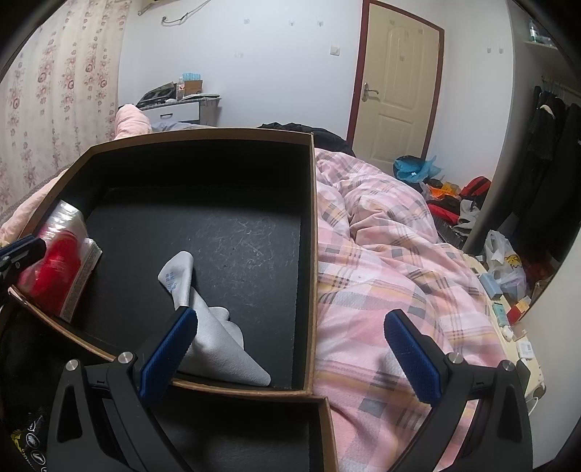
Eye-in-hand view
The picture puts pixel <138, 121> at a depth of forty-seven centimetres.
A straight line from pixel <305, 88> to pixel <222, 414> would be two hundred forty-nine centimetres long.
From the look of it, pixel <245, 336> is seventeen centimetres from the camera.
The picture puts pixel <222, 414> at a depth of twelve centimetres.
